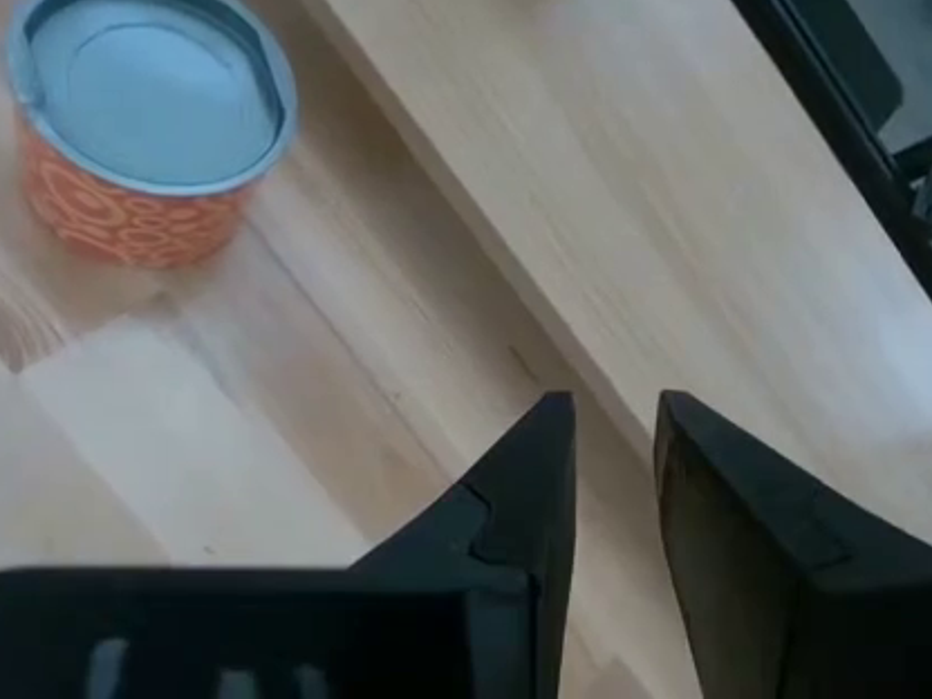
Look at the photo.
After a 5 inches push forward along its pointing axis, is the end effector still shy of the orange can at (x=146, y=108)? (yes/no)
No
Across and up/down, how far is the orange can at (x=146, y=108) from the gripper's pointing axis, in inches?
left 4.3; up 1.5
